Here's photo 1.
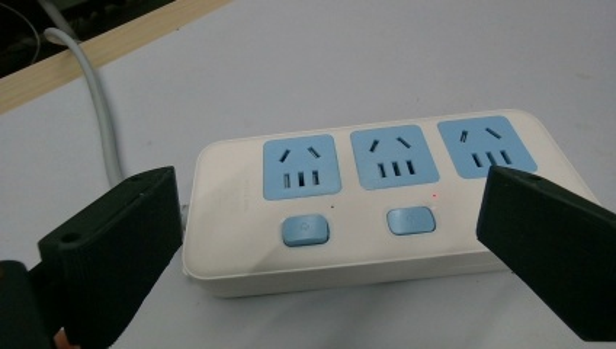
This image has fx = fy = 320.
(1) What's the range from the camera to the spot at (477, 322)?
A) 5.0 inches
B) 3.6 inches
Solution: A
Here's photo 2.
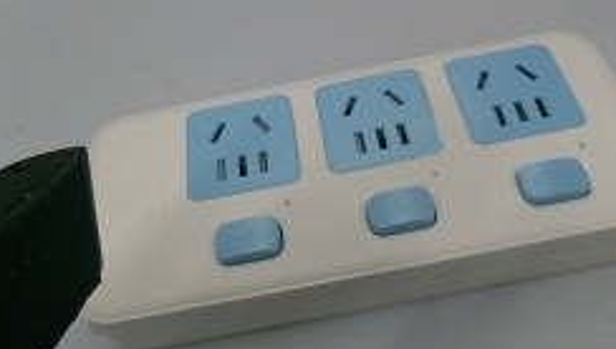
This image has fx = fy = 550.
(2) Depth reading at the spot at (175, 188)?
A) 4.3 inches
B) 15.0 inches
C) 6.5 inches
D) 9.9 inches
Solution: C
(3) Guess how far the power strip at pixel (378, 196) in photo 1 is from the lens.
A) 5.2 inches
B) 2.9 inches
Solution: A
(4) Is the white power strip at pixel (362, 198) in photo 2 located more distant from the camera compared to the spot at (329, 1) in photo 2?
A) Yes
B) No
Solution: B
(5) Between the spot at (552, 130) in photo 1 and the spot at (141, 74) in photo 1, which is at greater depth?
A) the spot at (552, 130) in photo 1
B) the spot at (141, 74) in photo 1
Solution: B
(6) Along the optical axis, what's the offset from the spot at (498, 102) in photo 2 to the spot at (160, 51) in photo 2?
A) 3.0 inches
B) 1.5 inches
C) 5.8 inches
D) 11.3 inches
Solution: A
